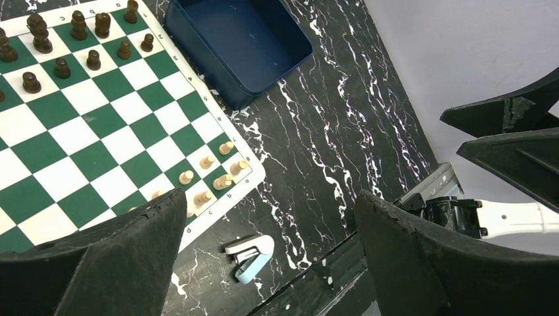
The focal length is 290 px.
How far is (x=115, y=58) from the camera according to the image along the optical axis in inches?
14.73

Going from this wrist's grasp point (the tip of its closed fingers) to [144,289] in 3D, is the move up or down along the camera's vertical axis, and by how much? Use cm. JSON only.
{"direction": "down", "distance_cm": 2.8}

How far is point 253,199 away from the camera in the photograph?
1.419ft

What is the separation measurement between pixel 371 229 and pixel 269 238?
11.50 inches

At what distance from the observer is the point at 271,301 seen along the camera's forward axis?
16.12 inches

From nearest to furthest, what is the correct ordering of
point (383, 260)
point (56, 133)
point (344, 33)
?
1. point (383, 260)
2. point (56, 133)
3. point (344, 33)

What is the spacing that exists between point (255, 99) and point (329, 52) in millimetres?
262

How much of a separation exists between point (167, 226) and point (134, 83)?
1.055 feet

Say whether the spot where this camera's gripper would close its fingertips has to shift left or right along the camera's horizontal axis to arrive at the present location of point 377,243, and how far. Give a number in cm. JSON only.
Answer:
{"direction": "right", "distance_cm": 4.4}

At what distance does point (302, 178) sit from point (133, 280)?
41.3 centimetres

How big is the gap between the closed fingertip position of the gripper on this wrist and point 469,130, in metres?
0.258

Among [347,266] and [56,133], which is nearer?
[56,133]

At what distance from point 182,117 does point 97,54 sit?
0.124 meters

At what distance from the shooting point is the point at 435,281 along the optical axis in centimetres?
7.5

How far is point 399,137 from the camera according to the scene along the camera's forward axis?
0.680m

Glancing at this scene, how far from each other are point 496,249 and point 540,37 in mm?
718

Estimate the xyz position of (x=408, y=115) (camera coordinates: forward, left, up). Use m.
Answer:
(0.728, -0.344, 0.116)

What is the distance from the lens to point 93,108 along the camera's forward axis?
0.345m

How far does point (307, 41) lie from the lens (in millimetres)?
507

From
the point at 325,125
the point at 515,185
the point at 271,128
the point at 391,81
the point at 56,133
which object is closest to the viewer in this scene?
the point at 515,185

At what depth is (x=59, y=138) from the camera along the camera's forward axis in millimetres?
319

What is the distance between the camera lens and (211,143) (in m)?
0.419

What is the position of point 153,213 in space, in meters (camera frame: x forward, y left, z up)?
(0.107, 0.046, -0.020)

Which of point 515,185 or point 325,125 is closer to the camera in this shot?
point 515,185

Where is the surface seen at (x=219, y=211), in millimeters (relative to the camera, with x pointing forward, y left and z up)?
(398, 77, -71)

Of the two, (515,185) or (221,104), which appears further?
(221,104)

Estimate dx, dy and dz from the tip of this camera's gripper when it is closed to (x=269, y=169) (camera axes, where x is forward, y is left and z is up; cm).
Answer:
(31.2, 0.6, 0.4)
